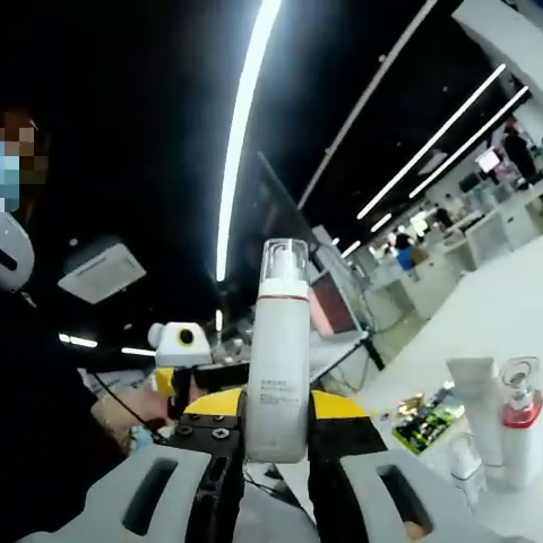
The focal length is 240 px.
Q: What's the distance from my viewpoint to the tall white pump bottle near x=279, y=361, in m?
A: It's roughly 0.101 m from the lens.
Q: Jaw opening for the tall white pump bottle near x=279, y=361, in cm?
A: About 2.7 cm across.
